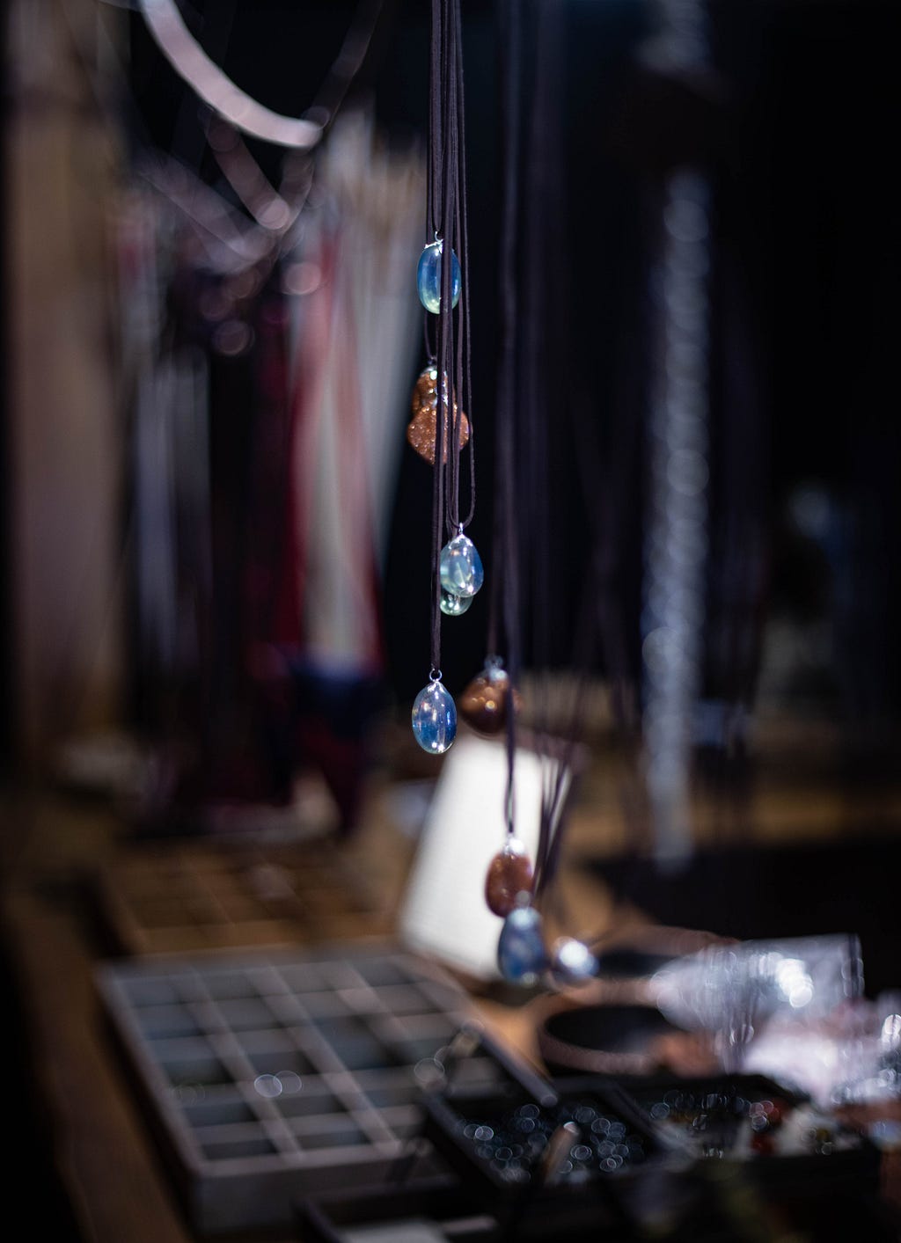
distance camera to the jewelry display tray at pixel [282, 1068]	1272 millimeters
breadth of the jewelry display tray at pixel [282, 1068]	209 millimeters
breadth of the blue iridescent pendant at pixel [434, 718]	15 millimeters
